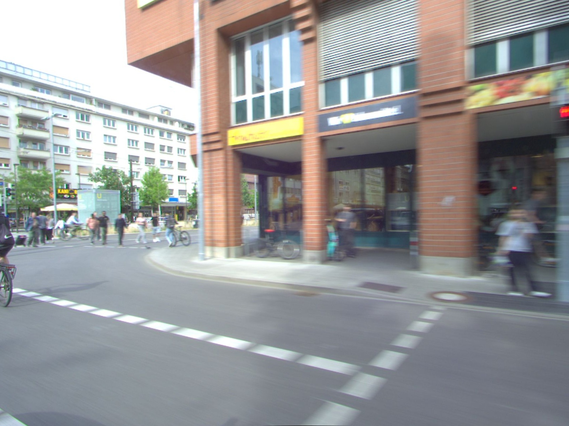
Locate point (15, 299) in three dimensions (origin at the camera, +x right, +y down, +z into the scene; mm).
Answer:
(-5129, 1593, 6961)

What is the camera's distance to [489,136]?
33.6 ft

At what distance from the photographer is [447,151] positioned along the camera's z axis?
8.02 meters

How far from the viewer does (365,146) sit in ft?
38.4

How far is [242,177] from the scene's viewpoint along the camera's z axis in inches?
495

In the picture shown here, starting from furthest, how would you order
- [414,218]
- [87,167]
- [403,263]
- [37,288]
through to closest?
1. [87,167]
2. [414,218]
3. [403,263]
4. [37,288]

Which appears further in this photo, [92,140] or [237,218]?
[92,140]

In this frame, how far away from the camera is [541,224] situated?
27.7ft

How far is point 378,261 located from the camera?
1041cm

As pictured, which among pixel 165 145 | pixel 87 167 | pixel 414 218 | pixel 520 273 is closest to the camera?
pixel 520 273

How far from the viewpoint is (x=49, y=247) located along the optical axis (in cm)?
1818

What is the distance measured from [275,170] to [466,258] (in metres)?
8.49

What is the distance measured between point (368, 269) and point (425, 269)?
5.02 ft

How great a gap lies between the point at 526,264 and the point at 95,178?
176ft

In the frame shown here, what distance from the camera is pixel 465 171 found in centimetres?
780

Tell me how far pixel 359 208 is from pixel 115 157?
59673 mm

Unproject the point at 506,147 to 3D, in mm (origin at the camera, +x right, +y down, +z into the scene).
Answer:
(7123, -2006, 10817)

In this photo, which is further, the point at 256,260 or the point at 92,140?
the point at 92,140

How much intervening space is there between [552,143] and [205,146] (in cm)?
1109

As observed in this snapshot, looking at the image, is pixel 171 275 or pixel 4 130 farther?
pixel 4 130

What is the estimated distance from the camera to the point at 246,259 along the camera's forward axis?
1182cm

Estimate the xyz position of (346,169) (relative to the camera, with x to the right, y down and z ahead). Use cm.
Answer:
(252, -169, 1398)

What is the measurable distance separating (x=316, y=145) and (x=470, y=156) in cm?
419
